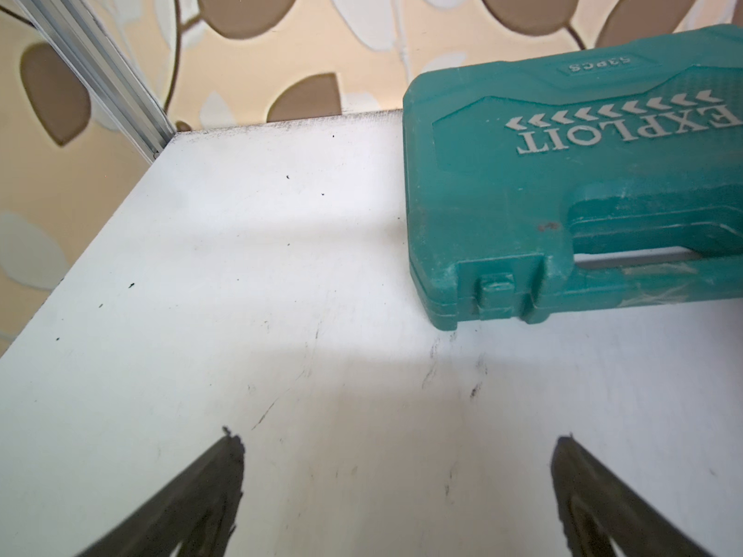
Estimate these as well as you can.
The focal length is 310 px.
Measured along the approach axis, the fingertips are short of the green plastic tool case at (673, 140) by one hundred thirteen millimetres.
In the gripper frame, the green plastic tool case's up/down displacement from the approach line is seventy-five millimetres up.
The lateral correction needed for the green plastic tool case is to the right.
